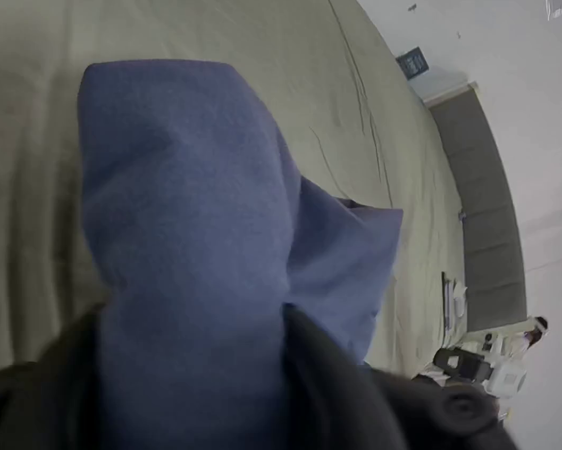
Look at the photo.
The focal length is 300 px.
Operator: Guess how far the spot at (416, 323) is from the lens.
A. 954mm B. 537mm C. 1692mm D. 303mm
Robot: B
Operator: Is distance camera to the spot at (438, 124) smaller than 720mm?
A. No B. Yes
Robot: A
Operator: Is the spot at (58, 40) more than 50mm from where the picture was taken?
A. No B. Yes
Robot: B
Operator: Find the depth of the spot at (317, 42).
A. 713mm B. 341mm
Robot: B
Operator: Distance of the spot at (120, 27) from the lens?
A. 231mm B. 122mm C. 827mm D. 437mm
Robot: B
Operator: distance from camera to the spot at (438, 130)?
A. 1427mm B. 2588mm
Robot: A
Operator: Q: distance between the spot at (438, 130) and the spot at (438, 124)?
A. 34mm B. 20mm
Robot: A
